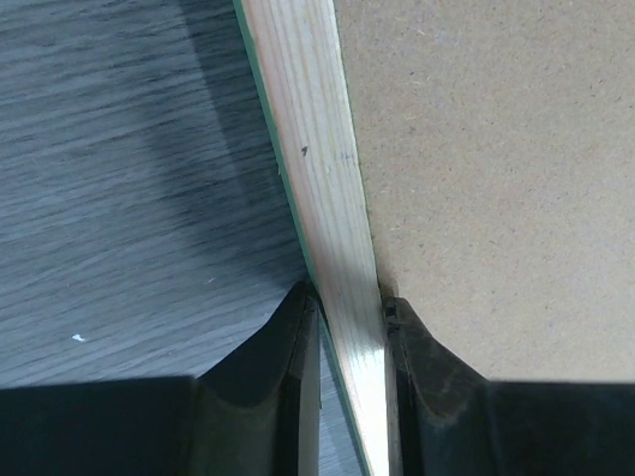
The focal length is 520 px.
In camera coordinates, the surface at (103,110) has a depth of eleven centimetres.
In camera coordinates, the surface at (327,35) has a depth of ten centimetres.
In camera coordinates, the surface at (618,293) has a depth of eighteen centimetres.
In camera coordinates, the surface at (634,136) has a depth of fourteen centimetres.
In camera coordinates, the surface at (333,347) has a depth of fifteen centimetres.
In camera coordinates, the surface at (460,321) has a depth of seventeen centimetres.
